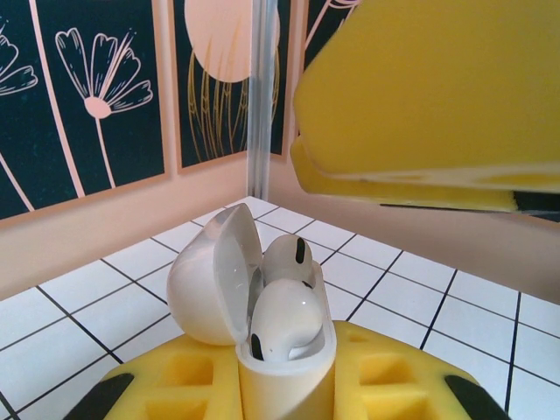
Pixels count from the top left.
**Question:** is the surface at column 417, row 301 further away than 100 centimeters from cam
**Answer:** No.

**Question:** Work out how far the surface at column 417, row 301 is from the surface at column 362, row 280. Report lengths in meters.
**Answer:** Around 0.091 meters.

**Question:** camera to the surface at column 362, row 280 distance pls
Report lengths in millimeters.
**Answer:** Around 582 millimeters.

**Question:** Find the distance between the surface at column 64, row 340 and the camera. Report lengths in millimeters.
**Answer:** Around 425 millimeters.

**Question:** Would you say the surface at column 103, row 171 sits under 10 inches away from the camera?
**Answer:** No.

